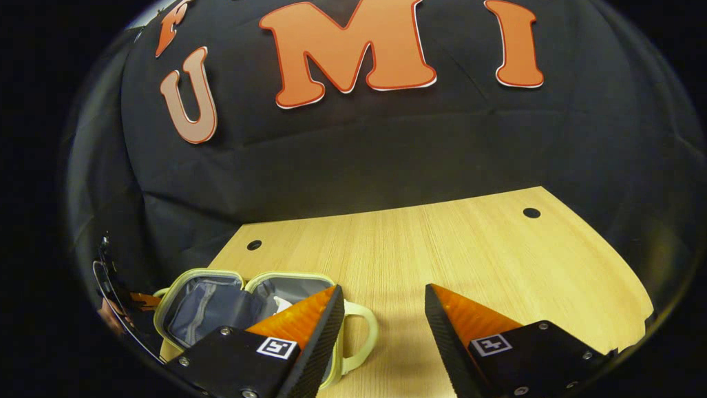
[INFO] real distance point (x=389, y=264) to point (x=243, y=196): 18.3 in
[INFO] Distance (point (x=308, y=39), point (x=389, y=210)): 21.4 in
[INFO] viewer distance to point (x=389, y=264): 18.1 in
